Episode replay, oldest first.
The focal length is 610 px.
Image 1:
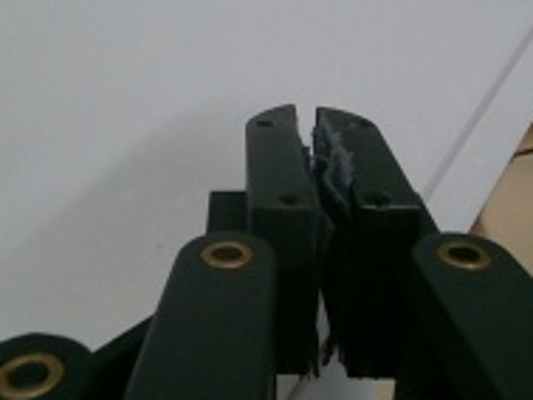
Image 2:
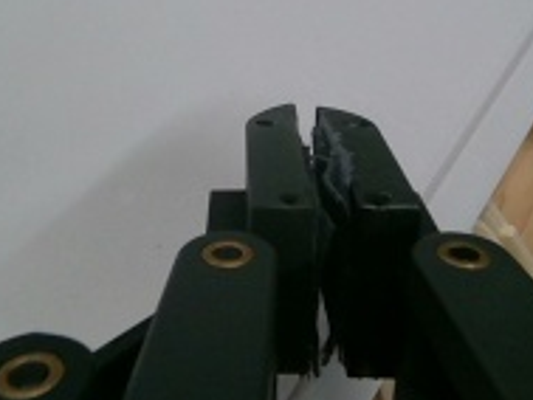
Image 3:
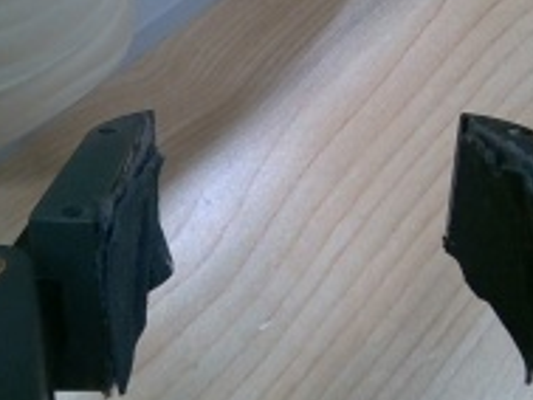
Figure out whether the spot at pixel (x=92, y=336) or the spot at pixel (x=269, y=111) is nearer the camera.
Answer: the spot at pixel (x=92, y=336)
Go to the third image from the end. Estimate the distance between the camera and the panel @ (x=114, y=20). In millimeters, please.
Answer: 120 millimetres
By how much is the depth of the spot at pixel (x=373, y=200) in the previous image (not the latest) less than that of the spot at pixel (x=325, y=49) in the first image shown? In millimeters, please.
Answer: 51 millimetres
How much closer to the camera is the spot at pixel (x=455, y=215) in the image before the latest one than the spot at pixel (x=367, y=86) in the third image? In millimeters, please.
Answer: 72 millimetres
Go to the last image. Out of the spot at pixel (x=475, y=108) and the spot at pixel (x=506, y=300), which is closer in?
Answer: the spot at pixel (x=506, y=300)
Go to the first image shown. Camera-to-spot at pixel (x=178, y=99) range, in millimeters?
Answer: 116 millimetres
